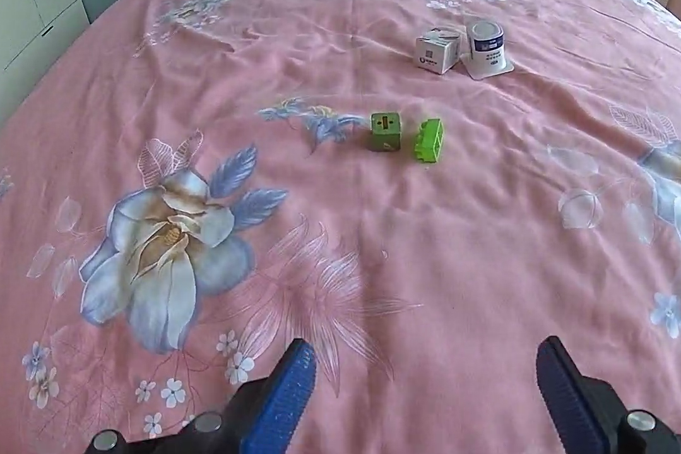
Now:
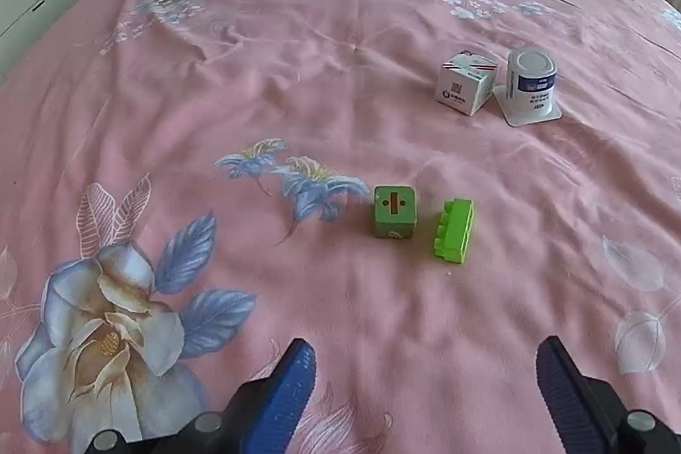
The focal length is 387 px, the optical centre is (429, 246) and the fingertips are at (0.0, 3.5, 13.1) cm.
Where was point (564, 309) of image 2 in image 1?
[515, 187]
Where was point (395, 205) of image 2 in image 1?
[386, 124]
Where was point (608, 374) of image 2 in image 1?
[553, 228]
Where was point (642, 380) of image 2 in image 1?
[584, 233]
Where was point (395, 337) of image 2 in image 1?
[389, 207]
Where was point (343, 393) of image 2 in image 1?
[352, 242]
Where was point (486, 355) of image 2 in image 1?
[456, 215]
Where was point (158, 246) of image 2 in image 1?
[212, 169]
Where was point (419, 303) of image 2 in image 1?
[406, 186]
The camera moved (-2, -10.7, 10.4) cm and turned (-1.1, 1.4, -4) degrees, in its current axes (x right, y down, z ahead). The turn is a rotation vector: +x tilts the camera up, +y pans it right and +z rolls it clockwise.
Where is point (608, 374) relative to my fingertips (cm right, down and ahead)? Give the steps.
Same point in image 1: (553, 228)
Lens distortion: too large to triangulate
Depth by eye ≈ 24.6 cm
Right of the camera ≈ 12.8 cm
Down from the camera ≈ 9.1 cm
Offset = (right, down, depth) - fingertips = (12.8, 9.1, 24.6) - (0.0, 3.5, 13.1) = (12.8, 5.6, 11.5) cm
Between the fingers? no
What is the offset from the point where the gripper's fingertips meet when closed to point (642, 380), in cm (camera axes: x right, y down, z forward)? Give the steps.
Same point in image 1: (584, 233)
Lens distortion: too large to triangulate
Depth by eye ≈ 24.2 cm
Right of the camera ≈ 15.7 cm
Down from the camera ≈ 9.8 cm
Offset = (right, down, depth) - fingertips = (15.7, 9.8, 24.2) - (0.0, 3.5, 13.1) = (15.7, 6.3, 11.1) cm
Between the fingers? no
